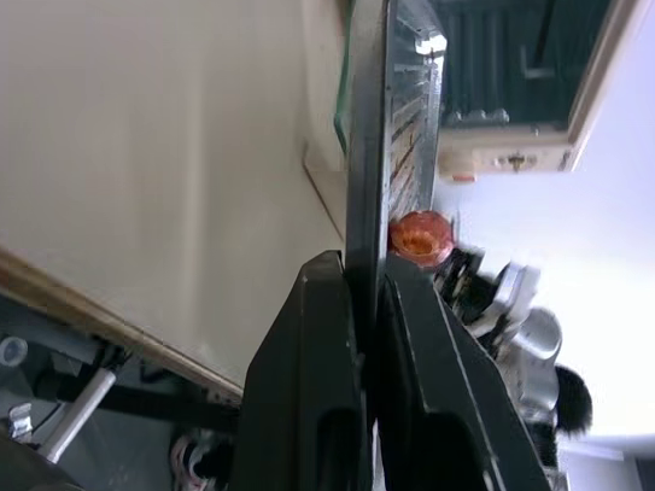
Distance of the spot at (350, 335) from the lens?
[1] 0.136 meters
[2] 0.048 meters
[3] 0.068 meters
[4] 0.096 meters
[3]
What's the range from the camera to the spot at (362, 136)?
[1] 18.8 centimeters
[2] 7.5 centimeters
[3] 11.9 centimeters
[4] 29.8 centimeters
[2]
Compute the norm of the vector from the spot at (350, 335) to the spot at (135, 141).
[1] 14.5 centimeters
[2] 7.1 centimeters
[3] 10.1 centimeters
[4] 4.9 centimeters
[3]
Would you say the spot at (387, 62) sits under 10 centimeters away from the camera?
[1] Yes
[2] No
[1]
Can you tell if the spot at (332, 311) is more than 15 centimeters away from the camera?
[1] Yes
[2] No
[2]
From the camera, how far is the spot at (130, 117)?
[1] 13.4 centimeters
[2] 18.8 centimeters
[1]
